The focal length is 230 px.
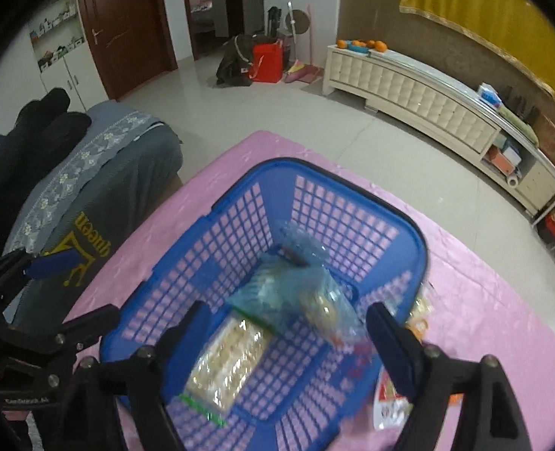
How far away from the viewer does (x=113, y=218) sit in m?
0.47

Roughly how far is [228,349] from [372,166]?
3.305 ft

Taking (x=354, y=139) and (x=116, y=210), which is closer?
(x=116, y=210)

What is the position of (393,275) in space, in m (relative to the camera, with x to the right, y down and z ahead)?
(0.105, 0.044, 0.188)

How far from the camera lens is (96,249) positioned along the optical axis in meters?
0.46

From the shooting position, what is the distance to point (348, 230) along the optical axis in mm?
208

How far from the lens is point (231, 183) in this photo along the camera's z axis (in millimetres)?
351

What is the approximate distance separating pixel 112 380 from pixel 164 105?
1933mm

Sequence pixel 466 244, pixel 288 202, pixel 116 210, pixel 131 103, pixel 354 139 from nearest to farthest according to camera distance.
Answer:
pixel 288 202 → pixel 116 210 → pixel 466 244 → pixel 354 139 → pixel 131 103

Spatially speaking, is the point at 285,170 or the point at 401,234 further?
the point at 285,170

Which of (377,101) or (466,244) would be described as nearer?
(466,244)

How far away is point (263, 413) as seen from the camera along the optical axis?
183mm

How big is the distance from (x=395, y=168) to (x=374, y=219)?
97.1 cm

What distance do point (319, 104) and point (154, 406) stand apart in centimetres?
153.3

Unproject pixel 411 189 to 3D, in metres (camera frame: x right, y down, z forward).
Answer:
(0.603, -0.171, 0.910)

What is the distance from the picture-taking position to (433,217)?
2.724 feet

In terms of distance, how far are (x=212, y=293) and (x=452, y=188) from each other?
1.21 meters

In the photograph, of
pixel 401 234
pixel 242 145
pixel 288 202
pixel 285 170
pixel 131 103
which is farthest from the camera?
pixel 131 103

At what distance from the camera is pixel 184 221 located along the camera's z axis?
314 mm

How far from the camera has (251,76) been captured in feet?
4.84

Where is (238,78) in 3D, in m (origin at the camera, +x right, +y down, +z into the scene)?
(-0.301, -1.104, 1.461)

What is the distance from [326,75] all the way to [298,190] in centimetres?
145.6

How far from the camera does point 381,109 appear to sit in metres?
1.19
